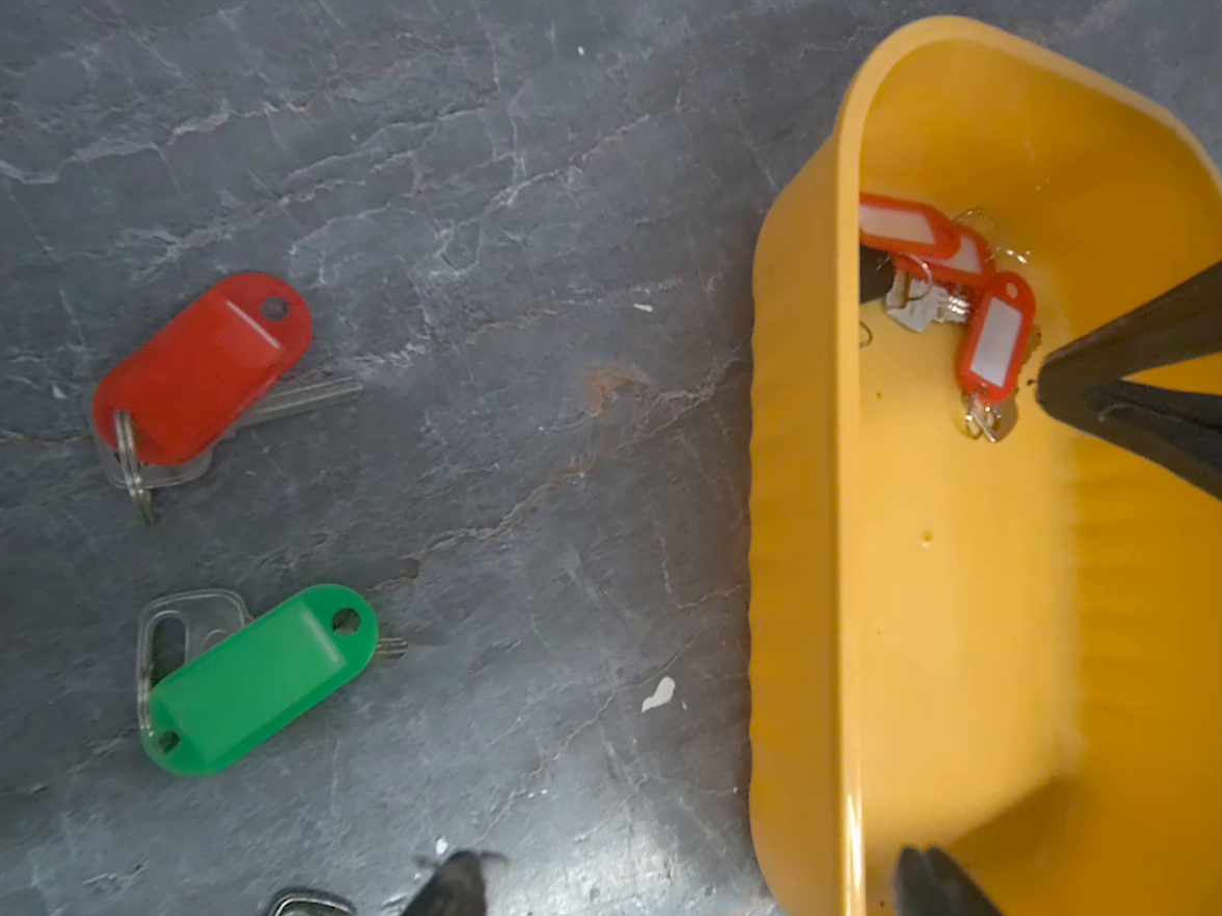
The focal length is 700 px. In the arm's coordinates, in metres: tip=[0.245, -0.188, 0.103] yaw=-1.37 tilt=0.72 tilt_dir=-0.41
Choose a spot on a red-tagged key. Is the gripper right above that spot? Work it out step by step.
Red-tagged key: at (231, 343)
Spot straight below the gripper: (525, 729)
Offset right in the image: about -0.069 m
Offset up in the image: about 0.087 m
Image right, in the arm's axes = (cos(yaw), sin(yaw)) = (cos(-1.37), sin(-1.37)) = (0.199, -0.980)
Image up, in the arm's axes = (-sin(yaw), cos(yaw)) = (0.980, 0.199)
Move = offset right * image right + offset up * image up = -0.069 * (0.199, -0.980) + 0.087 * (0.980, 0.199) = (0.072, 0.085) m
Target = tip + move = (0.245, -0.188) + (0.072, 0.085) = (0.317, -0.103) m
Length of the move = sqrt(0.072^2 + 0.085^2) = 0.111 m
Lined up (within 0.02 m)? 0.111 >= 0.02, so no
